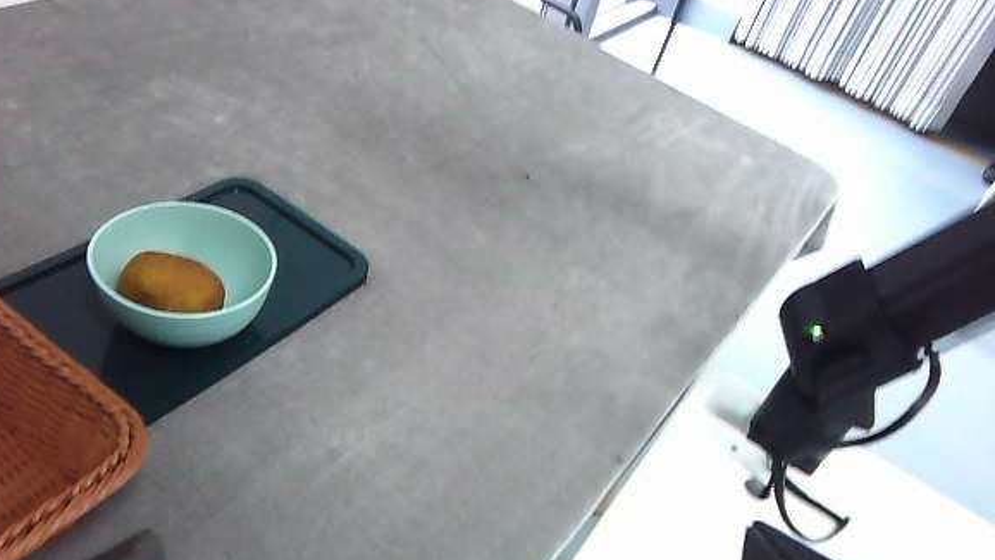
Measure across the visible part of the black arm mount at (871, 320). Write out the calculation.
Physical size ≈ 8.1 cm
Opposite edges: (828, 274), (915, 367)
Size in the image = √((915 − 828)² + (367 − 274)²) = 127 px
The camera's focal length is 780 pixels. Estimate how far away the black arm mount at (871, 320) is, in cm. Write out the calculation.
Depth = focal length × physical size ÷ size in the image = 780 × 8.1 ÷ 127 = 49.7 cm
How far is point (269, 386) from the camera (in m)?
0.550
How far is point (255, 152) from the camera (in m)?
0.740
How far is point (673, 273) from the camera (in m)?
0.758
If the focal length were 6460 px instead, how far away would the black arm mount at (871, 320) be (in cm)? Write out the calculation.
Depth = focal length × physical size ÷ size in the image = 6460 × 8.1 ÷ 127 = 412.0 cm
